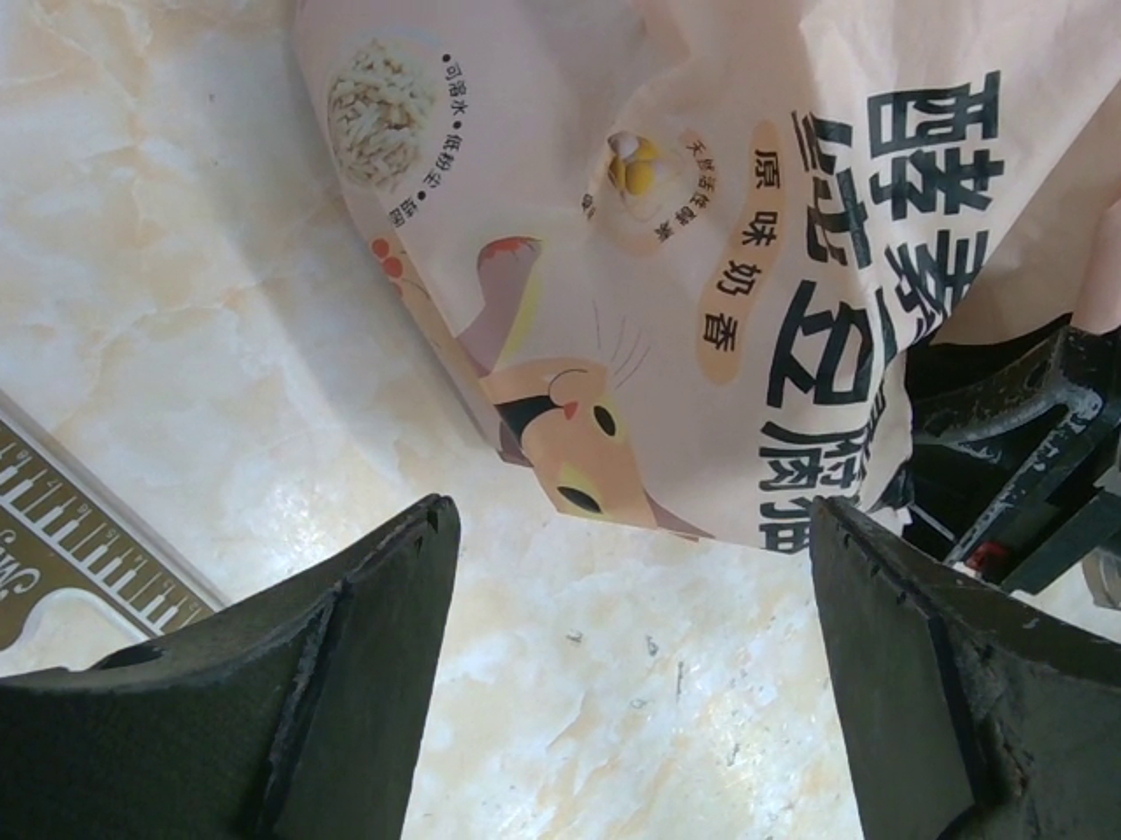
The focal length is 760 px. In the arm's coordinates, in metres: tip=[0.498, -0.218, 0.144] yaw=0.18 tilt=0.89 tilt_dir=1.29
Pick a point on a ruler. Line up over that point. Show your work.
Ruler: at (4, 529)
Where the gripper would land: (455, 443)
Error right in the image ≈ -0.120 m
Error up in the image ≈ -0.013 m
Image right, in the arm's axes = (cos(yaw), sin(yaw)) = (cos(0.18), sin(0.18)) = (0.984, 0.179)
Image up, in the arm's axes = (-sin(yaw), cos(yaw)) = (-0.179, 0.984)
Move = error right * image right + error up * image up = -0.120 * (0.984, 0.179) + (-0.013) * (-0.179, 0.984) = (-0.116, -0.034) m
Target = tip + move = (0.498, -0.218) + (-0.116, -0.034) = (0.382, -0.252) m
Length of the move = sqrt((-0.116)^2 + (-0.034)^2) = 0.121 m
Lined up to begin with (within 0.02 m)? 0.121 >= 0.02, so no
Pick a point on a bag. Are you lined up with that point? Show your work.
Bag: at (694, 193)
Where the gripper would land: (455, 443)
Error right in the image ≈ 0.015 m
Error up in the image ≈ 0.064 m
Image right, in the arm's axes = (cos(yaw), sin(yaw)) = (cos(0.18), sin(0.18)) = (0.984, 0.179)
Image up, in the arm's axes = (-sin(yaw), cos(yaw)) = (-0.179, 0.984)
Move = error right * image right + error up * image up = 0.015 * (0.984, 0.179) + 0.064 * (-0.179, 0.984) = (0.003, 0.066) m
Target = tip + move = (0.498, -0.218) + (0.003, 0.066) = (0.501, -0.152) m
Length of the move = sqrt(0.003^2 + 0.066^2) = 0.066 m
Lined up (within 0.02 m)? 0.066 >= 0.02, so no
